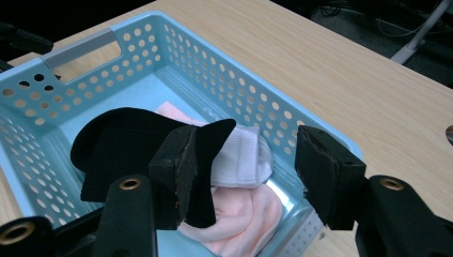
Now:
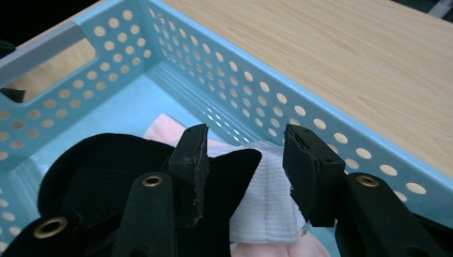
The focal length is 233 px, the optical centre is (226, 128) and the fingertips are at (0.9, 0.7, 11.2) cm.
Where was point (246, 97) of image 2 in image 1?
[239, 98]
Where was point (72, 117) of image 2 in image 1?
[95, 99]
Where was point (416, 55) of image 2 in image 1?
[358, 76]
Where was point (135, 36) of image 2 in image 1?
[150, 44]
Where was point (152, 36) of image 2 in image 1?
[163, 45]
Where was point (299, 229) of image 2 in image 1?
[259, 179]
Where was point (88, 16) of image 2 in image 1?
[121, 25]
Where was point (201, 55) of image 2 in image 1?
[200, 59]
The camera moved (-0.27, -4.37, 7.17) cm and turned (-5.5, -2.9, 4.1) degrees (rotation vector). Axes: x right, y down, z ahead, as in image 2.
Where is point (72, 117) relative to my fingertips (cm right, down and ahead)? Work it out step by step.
Match in image 1: (95, 99)
Lens distortion: small
Without the rotation = (95, 99) rotated by (5.5, 2.9, -4.1) degrees = (106, 86)
Disparity in x = 106 − 72 = 34 px
Pixels from centre = 106 − 226 = -120 px
Depth = (focal length × move right − pixels from centre × move ahead) ÷ disparity = (233 × (-0.27) − (-120) × 7.17) ÷ 34 = (-62.91 − (-860.4)) ÷ 34 = 797.49 ÷ 34 = 23.5 cm
Right of the camera = (x − centre x) × depth ÷ focal length = (72 − 226) × 23.5 ÷ 233 = -15.5 cm
Down from the camera = (y − centre y) × depth ÷ focal length = (117 − 128) × 23.5 ÷ 233 = -1.1 cm
From the fingertips = (right, down, depth) − fingertips = (-15.5, -1.1, 23.5) − (0.9, 0.7, 11.2) = (-16.4, -1.8, 12.3) cm
Between the fingers? no
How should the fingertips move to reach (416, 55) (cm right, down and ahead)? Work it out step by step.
Match in image 1: (358, 76)
Lens distortion: small
Without the rotation = (358, 76) rotated by (5.5, 2.9, -4.1) degrees = (373, 39)
Disparity in x = 373 − 416 = -43 px
Pixels from centre = 373 − 226 = 147 px
Depth = (focal length × move right − pixels from centre × move ahead) ÷ disparity = (233 × (-0.27) − 147 × 7.17) ÷ (-43) = (-62.91 − 1053.99) ÷ (-43) = -1116.9 ÷ (-43) = 26.0 cm
Right of the camera ≈ 21.5 cm
Down from the camera ≈ -8.3 cm
From the fingertips = (right, down, depth) − fingertips = (21.5, -8.3, 26.0) − (0.9, 0.7, 11.2) = (20.6, -9.0, 14.8) cm
Between the fingers? no
